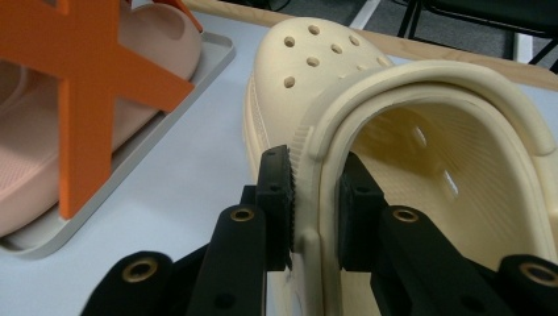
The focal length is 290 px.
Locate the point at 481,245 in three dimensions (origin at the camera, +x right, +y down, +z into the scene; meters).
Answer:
(0.078, 0.034, 0.109)

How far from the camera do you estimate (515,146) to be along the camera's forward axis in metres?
0.09

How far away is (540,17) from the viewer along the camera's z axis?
0.71 meters

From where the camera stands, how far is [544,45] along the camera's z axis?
124.1cm

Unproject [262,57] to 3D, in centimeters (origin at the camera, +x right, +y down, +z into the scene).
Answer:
(-0.9, -5.8, 16.4)

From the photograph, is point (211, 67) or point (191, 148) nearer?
point (191, 148)

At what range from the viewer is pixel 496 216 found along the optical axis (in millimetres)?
98

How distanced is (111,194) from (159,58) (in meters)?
0.11

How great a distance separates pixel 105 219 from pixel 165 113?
9.6 centimetres

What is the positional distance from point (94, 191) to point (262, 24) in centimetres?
29.1

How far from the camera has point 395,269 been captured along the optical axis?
6.2cm

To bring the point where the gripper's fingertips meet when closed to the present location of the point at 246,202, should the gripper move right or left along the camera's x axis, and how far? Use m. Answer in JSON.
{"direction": "left", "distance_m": 0.018}

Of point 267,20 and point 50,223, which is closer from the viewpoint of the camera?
point 50,223

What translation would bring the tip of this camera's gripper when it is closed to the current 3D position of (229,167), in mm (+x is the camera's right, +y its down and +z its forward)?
(-46, 1, 107)

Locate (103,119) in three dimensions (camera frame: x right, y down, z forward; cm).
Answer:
(-11.1, -2.4, 18.1)

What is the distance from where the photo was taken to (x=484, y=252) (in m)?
0.11

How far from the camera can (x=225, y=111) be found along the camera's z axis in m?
0.26

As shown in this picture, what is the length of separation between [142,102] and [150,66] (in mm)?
26

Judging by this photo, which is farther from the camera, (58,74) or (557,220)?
(58,74)

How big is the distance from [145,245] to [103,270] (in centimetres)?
2.7

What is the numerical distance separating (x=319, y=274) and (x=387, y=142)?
11.3 centimetres

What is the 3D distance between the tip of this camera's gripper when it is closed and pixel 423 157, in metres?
0.09

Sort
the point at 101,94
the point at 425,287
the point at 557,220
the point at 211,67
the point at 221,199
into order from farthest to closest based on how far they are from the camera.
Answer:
the point at 211,67, the point at 221,199, the point at 101,94, the point at 557,220, the point at 425,287

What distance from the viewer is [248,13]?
0.40m

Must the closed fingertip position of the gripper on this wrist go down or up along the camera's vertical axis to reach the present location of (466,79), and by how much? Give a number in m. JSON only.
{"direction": "up", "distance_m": 0.030}

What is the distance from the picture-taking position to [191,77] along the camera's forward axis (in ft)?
0.87

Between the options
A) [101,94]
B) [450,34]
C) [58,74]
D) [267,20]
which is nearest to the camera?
[58,74]
